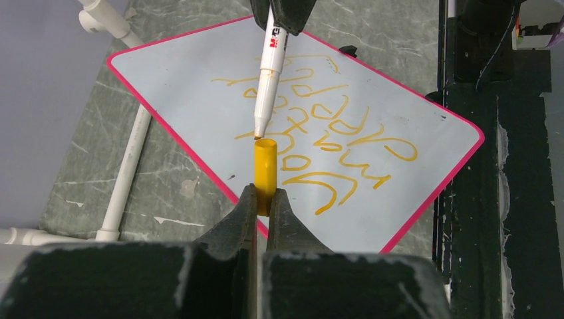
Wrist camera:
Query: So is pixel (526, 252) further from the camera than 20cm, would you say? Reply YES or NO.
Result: YES
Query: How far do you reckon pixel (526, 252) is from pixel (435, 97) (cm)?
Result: Approximately 22.5cm.
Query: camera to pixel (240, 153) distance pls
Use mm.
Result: 292mm, roughly.
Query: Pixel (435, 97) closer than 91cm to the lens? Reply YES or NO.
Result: YES
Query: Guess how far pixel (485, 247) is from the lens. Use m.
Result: 0.342m or so.
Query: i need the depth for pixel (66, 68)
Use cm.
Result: I'd say 59.8cm.
